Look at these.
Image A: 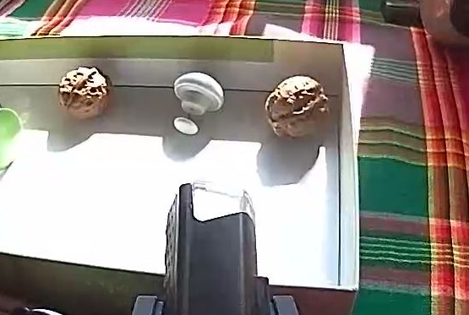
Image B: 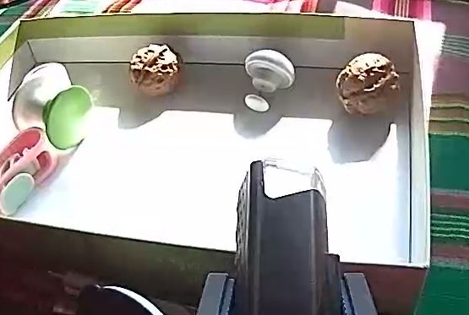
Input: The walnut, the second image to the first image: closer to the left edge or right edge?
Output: left edge
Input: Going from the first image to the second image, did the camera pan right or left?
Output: left
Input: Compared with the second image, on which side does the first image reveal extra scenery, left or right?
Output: right
